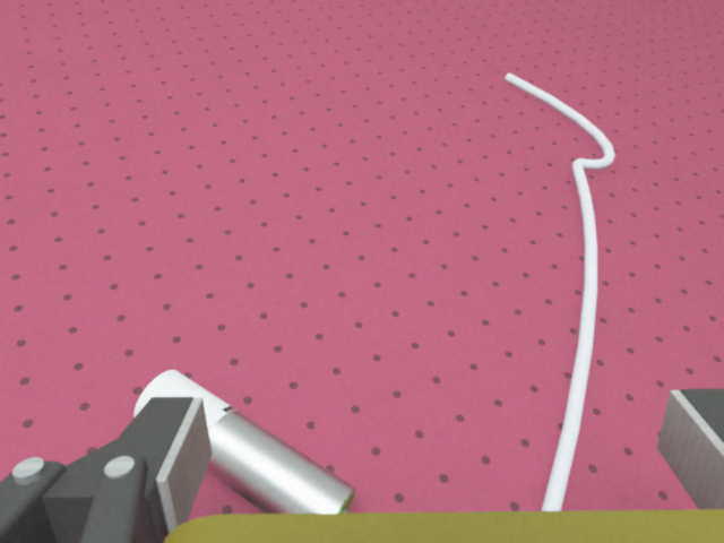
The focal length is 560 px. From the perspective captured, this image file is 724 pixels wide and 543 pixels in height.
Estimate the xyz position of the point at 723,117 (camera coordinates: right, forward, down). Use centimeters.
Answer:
(22.9, 35.7, -9.8)

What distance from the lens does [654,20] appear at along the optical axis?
45.9 centimetres

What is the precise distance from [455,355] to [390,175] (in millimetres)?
105

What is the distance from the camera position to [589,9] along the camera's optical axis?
459mm

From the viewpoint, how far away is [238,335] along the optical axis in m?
0.198

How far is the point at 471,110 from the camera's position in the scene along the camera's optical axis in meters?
0.325

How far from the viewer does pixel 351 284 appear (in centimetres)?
22.1

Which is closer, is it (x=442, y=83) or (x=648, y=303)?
(x=648, y=303)

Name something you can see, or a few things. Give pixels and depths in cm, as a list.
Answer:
- battery (257, 457): 15.0 cm

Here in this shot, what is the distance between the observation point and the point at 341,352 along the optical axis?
7.81 inches

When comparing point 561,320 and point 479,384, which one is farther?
point 561,320

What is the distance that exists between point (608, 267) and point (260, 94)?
7.86 inches

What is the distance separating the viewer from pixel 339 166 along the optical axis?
27.3 centimetres

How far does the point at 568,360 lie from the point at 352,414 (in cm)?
8.5

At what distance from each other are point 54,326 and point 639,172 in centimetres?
28.5

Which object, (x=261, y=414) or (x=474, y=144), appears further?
(x=474, y=144)

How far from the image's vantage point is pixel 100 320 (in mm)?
195

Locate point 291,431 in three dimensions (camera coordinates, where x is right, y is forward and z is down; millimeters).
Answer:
(-22, 176, 50)
